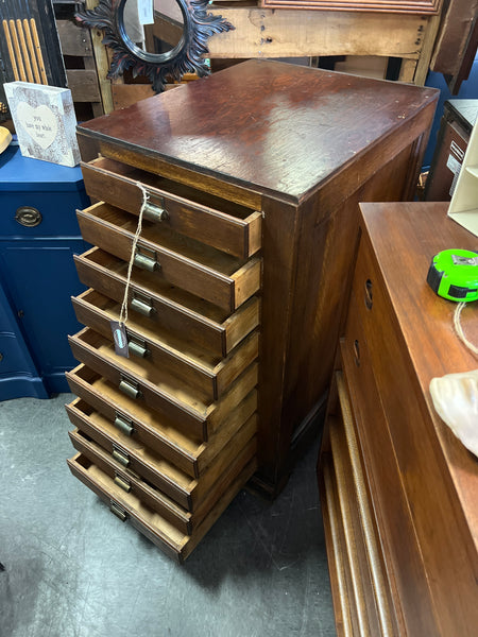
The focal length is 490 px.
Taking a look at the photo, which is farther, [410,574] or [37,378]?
[37,378]

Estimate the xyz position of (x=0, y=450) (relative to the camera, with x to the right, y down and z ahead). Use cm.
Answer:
(-75, 41, 153)

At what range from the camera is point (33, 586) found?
123 cm

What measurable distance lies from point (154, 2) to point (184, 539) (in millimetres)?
1319

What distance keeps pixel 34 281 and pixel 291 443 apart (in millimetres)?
860

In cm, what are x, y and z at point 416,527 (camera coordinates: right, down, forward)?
(22, 26, 61)

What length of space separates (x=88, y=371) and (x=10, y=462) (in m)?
0.55

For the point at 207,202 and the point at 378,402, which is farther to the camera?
the point at 207,202

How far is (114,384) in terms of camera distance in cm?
119

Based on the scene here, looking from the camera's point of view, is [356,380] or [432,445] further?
[356,380]

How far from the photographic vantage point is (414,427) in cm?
61

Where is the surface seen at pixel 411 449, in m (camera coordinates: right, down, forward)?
(0.22, 0.17, 0.62)

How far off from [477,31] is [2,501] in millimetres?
1860

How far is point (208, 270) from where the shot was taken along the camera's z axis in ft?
2.76

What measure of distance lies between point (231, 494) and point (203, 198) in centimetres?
72

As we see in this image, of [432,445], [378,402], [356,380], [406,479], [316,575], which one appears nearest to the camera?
[432,445]

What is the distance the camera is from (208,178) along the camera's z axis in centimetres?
87

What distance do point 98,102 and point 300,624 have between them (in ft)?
4.91

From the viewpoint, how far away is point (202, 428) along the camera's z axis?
0.93m

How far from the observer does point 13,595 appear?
1218 millimetres

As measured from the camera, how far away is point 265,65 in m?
1.38

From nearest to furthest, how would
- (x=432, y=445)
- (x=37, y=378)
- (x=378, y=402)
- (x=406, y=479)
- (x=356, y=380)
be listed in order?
1. (x=432, y=445)
2. (x=406, y=479)
3. (x=378, y=402)
4. (x=356, y=380)
5. (x=37, y=378)

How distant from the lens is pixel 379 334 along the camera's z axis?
76 cm
